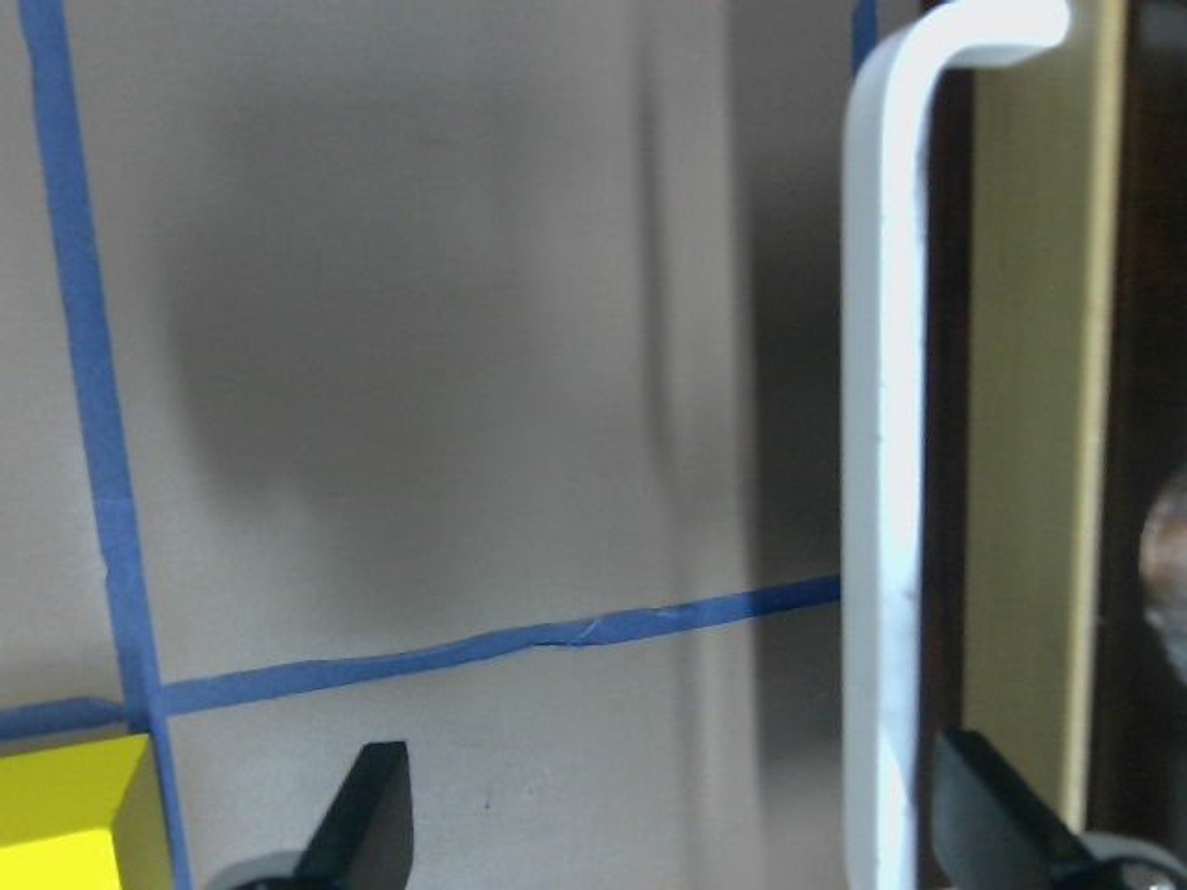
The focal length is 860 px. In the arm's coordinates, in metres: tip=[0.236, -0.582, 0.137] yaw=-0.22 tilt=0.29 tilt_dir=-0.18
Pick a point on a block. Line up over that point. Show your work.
Block: pixel (80, 805)
Going straight down, the gripper lands at: (527, 589)
Offset right in the picture ≈ -0.122 m
Offset up in the picture ≈ -0.035 m
Picture right, in the arm's axes = (cos(yaw), sin(yaw)) = (cos(-0.22), sin(-0.22)) = (0.976, -0.218)
Picture up, in the arm's axes = (-sin(yaw), cos(yaw)) = (0.218, 0.976)
Move = offset right × picture right + offset up × picture up = -0.122 × (0.976, -0.218) + (-0.035) × (0.218, 0.976) = (-0.127, -0.008) m
Target = tip + move = (0.236, -0.582) + (-0.127, -0.008) = (0.109, -0.590) m
Distance to move = √((-0.127)² + (-0.008)²) = 0.127 m
Lined up to begin with (within 0.02 m)? 0.127 ≥ 0.02, so no
